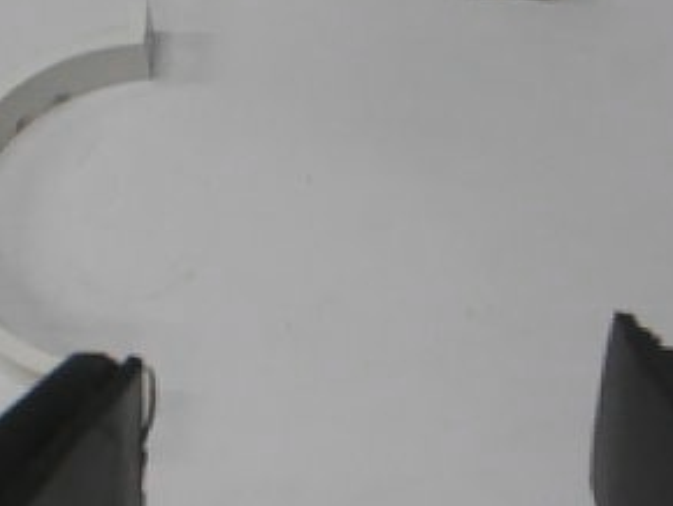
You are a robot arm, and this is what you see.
> the depth at point <474, 242>? Answer in millimeters.
About 367 mm.
> Distance from camera to point <527, 22>: does it exceed 180 mm?
Yep.
> What's the distance from my viewpoint to point <439, 110>? Answer in millimeters.
About 390 mm.
